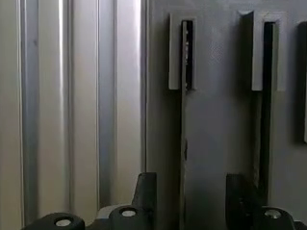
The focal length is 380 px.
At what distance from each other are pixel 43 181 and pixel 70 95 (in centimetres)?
4.7

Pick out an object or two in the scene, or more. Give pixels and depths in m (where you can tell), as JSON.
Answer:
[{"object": "ram", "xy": [184, 130], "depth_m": 0.182}, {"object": "grey holder", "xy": [228, 168]}]

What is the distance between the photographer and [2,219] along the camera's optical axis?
0.682ft

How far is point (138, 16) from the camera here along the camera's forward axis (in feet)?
0.628

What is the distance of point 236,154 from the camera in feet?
0.628

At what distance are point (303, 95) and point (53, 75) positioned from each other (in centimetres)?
12.5

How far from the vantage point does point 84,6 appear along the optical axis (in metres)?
0.192

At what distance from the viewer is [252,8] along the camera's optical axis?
0.592ft

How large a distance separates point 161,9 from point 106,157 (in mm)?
82

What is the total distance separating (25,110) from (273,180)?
0.433ft

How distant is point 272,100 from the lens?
0.162 metres

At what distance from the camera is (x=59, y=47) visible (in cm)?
19.5

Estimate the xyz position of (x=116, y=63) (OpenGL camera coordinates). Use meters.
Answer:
(-0.019, 0.027, -0.195)

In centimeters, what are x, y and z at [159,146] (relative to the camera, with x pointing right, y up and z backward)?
(0.3, -1.6, -19.7)

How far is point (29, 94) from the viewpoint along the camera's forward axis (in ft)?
0.657
